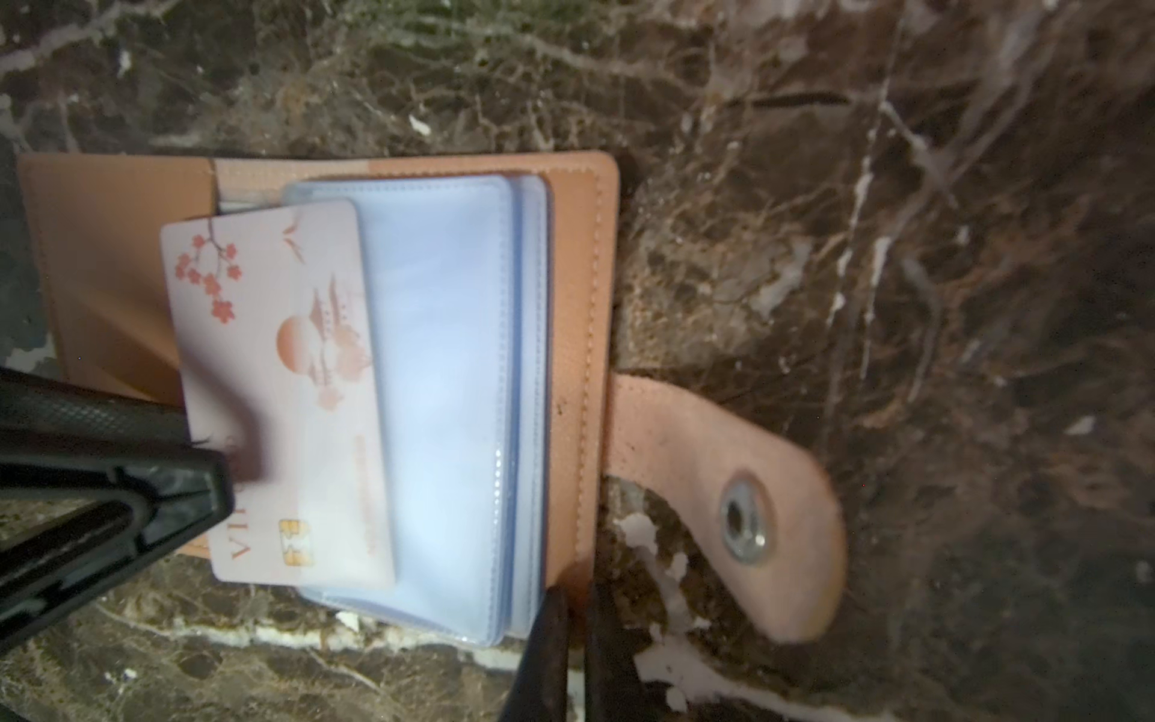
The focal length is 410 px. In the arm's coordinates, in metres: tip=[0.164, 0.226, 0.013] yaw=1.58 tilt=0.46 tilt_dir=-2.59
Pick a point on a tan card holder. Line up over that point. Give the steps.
Tan card holder: at (118, 189)
Going straight down, the gripper lands at: (573, 596)
Gap right in the picture: about -0.124 m
Gap up in the picture: about 0.096 m
Picture right, in the arm's axes = (cos(yaw), sin(yaw)) = (cos(1.58), sin(1.58)) = (-0.009, 1.000)
Picture up, in the arm's axes = (-sin(yaw), cos(yaw)) = (-1.000, -0.009)
Move = gap right * picture right + gap up * picture up = -0.124 * (-0.009, 1.000) + 0.096 * (-1.000, -0.009) = (-0.095, -0.125) m
Goal = tip + move = (0.164, 0.226) + (-0.095, -0.125) = (0.069, 0.101) m
Distance to move = sqrt((-0.095)^2 + (-0.125)^2) = 0.157 m
Lined up before the move (within 0.02 m)? 0.157 >= 0.02, so no
